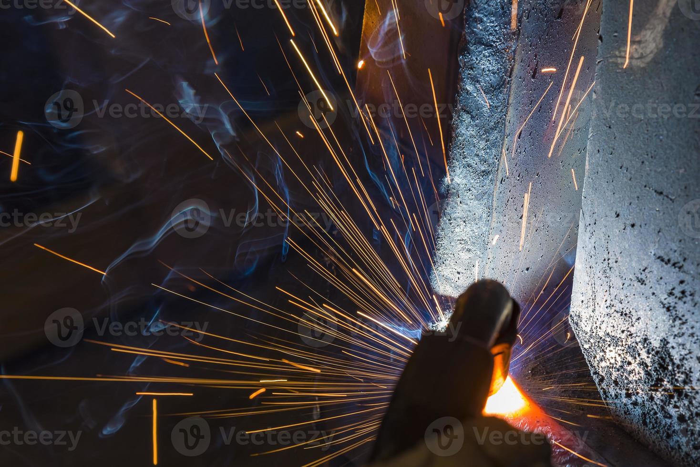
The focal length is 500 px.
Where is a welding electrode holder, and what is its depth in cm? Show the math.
Position in the image: (452, 368)
Edges: (379, 460), (509, 295)
Size in pixels = sqrt((509 - 379)^2 + (460 - 295)^2) = 210 px
Real size: about 9.0 cm
Depth = focal length * real size / size in pixels = 500 * 9.0 / 210 = 21.4 cm
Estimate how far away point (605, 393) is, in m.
0.25
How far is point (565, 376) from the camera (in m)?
0.28
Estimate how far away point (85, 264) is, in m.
0.31
